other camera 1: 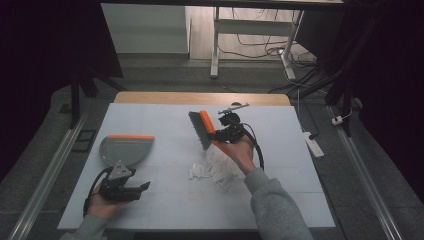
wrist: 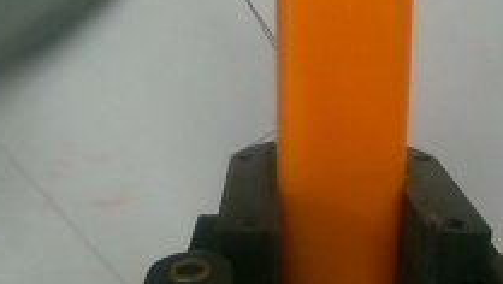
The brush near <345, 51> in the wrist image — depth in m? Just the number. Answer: 0.082
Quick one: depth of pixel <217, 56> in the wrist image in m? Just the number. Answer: 0.254
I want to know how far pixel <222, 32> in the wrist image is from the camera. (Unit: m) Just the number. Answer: 0.259
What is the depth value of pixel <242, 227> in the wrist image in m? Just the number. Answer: 0.077
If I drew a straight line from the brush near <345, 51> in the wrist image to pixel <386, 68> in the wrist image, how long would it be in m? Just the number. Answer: 0.007
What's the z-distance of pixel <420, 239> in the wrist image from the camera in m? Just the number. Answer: 0.078
